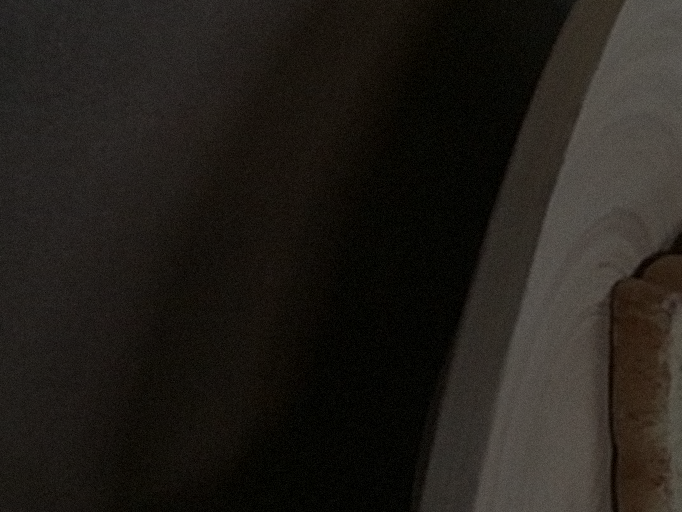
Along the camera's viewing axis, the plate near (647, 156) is 26.2 cm out.
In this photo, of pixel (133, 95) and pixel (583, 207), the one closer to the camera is pixel (133, 95).
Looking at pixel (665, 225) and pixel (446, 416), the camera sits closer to pixel (446, 416).
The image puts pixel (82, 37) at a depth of 12.6 cm.
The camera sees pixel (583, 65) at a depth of 14.7 cm.
